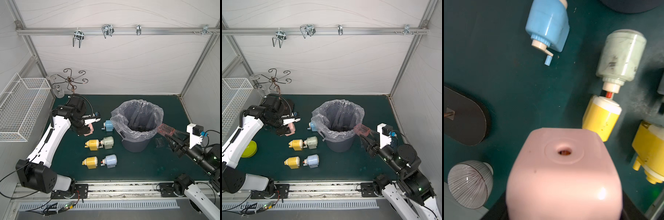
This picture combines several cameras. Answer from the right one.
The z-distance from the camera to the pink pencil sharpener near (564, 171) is 6.1 centimeters.
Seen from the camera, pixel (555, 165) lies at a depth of 6.4 centimeters.
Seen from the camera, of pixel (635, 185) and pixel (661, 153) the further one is pixel (635, 185).
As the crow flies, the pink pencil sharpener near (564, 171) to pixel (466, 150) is 41.5 centimeters.
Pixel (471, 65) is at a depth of 32.7 centimeters.
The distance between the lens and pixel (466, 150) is 37.8 centimeters.
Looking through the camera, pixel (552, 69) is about 27.7 centimeters away.
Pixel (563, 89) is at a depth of 27.9 centimeters.
